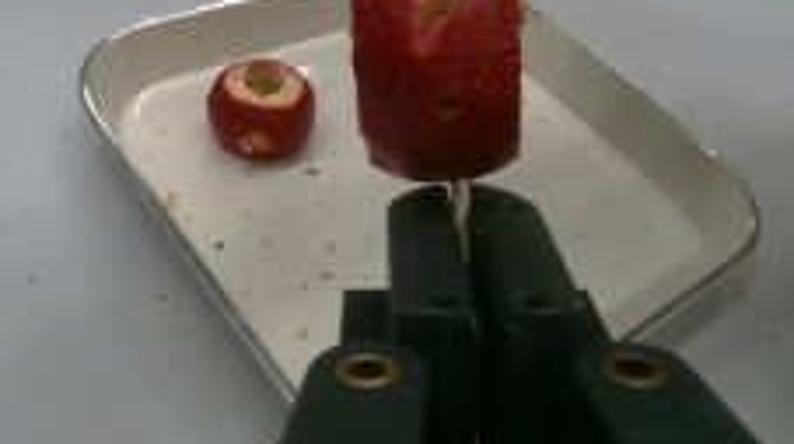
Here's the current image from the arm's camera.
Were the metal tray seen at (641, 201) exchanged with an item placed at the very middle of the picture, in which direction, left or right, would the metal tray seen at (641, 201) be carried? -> left
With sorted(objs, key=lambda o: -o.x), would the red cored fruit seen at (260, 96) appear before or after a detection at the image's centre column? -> after
